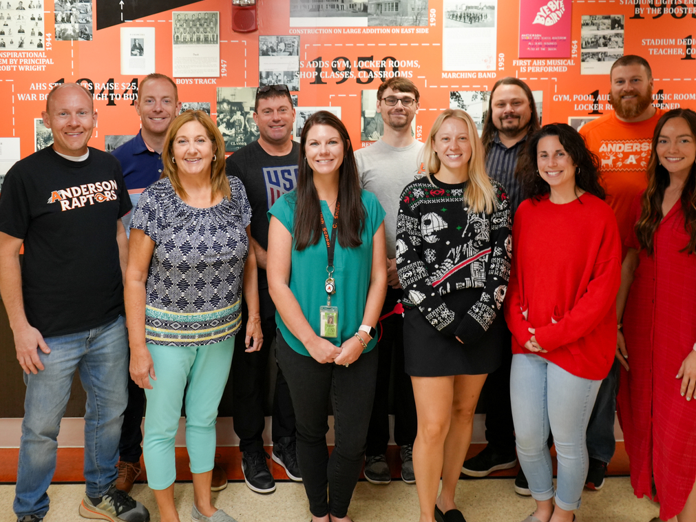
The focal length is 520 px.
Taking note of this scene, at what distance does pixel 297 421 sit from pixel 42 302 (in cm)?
122

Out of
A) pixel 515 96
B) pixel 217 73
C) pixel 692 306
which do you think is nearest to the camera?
pixel 692 306

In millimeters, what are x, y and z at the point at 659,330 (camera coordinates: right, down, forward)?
(1345, 301, 2185)

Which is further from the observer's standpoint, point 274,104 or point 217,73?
point 217,73

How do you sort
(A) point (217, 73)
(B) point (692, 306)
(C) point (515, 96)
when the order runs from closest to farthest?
(B) point (692, 306), (C) point (515, 96), (A) point (217, 73)

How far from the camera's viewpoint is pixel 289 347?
7.32 feet

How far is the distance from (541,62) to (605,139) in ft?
2.63

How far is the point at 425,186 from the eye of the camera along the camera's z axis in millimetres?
2199

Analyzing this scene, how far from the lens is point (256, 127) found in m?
3.31

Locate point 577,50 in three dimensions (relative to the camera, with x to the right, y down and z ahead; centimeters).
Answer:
(142, -131, 317)

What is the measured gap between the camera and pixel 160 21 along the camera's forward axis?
128 inches

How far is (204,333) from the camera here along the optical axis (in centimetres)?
223

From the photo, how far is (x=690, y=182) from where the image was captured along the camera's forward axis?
83.2 inches

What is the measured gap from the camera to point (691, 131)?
2084 mm

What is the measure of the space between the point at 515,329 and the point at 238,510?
1650mm

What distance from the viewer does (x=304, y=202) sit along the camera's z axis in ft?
7.19

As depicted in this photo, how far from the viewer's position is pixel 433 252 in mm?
2138

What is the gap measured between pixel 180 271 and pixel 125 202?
0.60 m

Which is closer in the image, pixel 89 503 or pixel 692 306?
pixel 692 306

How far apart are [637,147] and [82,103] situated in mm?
2667

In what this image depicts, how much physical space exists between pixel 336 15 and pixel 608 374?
8.43 ft

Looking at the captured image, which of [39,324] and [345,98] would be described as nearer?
[39,324]

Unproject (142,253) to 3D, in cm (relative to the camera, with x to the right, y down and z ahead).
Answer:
(-84, -3, 218)
